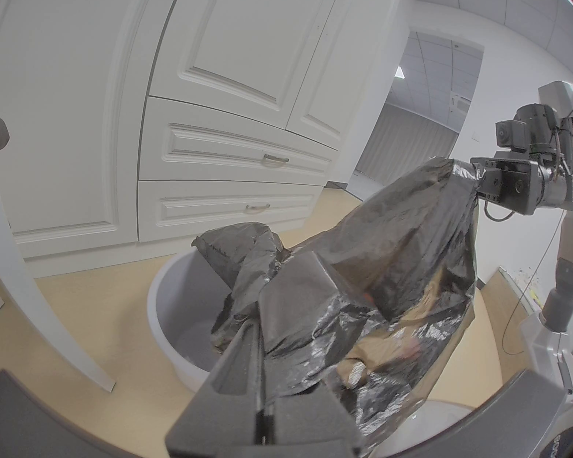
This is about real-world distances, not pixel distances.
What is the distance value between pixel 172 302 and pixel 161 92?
1.272ft

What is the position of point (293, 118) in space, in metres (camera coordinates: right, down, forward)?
(0.028, -0.343, 0.541)

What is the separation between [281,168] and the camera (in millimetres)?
639

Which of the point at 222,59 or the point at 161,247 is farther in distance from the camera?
the point at 161,247

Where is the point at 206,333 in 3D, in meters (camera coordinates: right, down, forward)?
(-0.176, 0.240, 0.373)

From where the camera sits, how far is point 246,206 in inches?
25.02

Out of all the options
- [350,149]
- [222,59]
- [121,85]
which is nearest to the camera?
[121,85]

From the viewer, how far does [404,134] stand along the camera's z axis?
16.780 feet

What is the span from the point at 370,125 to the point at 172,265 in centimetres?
248.3

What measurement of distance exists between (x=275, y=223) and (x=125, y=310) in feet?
2.101

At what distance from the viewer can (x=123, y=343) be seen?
270 millimetres

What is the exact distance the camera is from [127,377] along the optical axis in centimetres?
22.4

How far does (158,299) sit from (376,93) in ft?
8.210

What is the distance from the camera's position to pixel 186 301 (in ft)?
1.017

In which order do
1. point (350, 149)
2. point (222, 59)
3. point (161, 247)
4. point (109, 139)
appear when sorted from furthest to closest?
point (350, 149)
point (161, 247)
point (222, 59)
point (109, 139)

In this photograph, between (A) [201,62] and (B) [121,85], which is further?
(A) [201,62]

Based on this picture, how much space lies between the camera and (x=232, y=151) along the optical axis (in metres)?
0.466

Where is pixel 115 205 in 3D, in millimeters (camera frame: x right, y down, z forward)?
(-379, -53, 321)

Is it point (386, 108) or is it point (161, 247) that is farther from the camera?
point (386, 108)

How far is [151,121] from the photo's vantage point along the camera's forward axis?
0.933ft

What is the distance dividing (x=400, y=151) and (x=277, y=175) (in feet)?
20.836

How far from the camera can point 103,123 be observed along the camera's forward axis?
21.9 centimetres

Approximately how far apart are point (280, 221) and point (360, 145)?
6.067 feet
